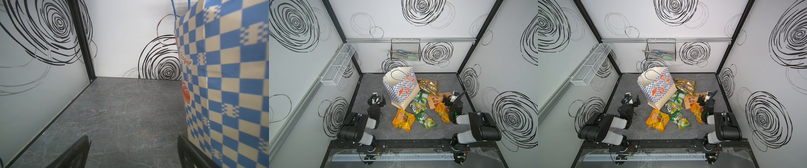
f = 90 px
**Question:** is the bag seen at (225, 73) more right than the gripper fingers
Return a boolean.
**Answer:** true

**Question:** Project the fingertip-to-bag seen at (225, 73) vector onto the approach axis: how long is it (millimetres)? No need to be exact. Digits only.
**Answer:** 16

